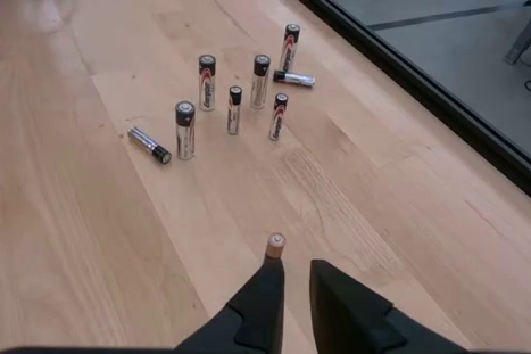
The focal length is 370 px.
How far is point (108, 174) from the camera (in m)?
0.28
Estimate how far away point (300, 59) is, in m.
0.41
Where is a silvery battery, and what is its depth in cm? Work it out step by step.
Pixel: (291, 34)
Opposite edges: (284, 71), (293, 24)
Span in the image = sqrt((293 - 284)^2 + (71 - 24)^2) = 48 px
Actual span: about 4.6 cm
Distance = focal length * actual span / span in the image = 370 * 4.6 / 48 = 35.5 cm
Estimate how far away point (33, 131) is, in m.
0.30
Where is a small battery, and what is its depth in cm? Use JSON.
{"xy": [183, 108], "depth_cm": 26.4}
